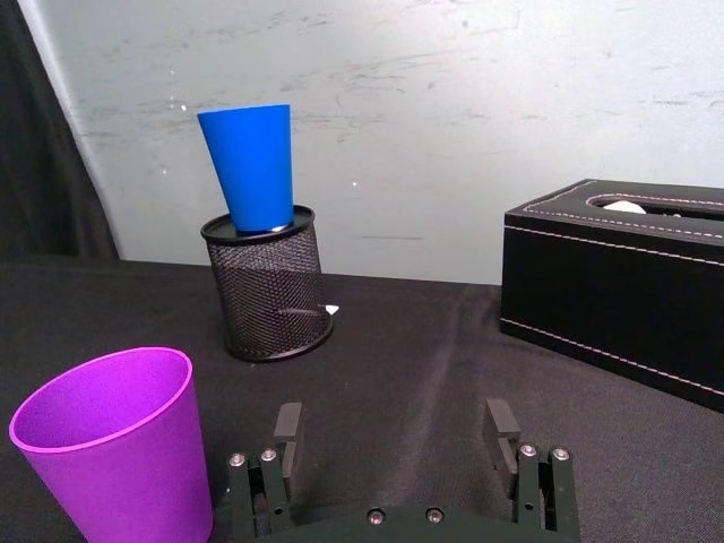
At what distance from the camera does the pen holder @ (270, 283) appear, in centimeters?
Looks like 31.4 cm.
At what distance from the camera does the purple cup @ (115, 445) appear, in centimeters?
Looks like 14.3 cm.
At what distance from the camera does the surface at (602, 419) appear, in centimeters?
Looks like 24.9 cm.
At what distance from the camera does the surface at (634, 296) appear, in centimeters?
Looks like 26.1 cm.
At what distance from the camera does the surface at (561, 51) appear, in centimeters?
Looks like 55.1 cm.
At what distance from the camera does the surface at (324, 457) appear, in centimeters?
Looks like 24.1 cm.
